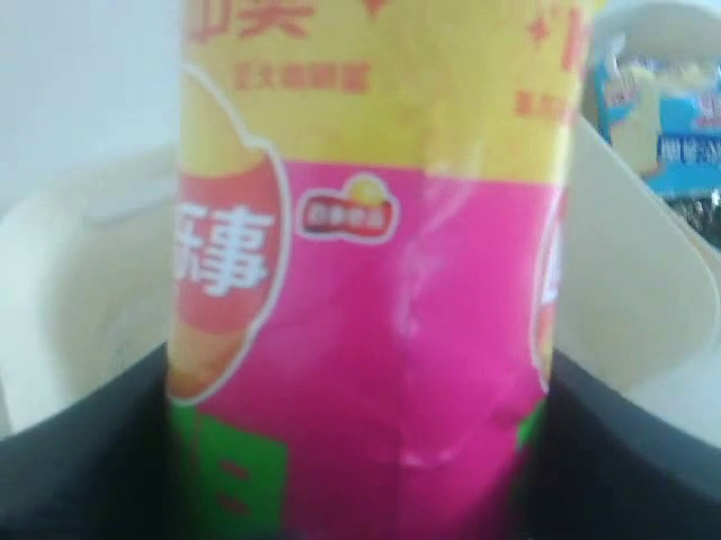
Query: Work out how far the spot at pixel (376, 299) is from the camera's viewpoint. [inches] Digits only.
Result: 2.6
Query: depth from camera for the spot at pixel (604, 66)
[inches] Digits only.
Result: 16.4
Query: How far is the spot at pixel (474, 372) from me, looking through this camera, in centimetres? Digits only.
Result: 7.1
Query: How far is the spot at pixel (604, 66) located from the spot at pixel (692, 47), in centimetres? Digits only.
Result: 7.9
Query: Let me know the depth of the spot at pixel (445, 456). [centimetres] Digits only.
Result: 6.8
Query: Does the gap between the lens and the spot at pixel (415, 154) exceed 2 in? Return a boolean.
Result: true
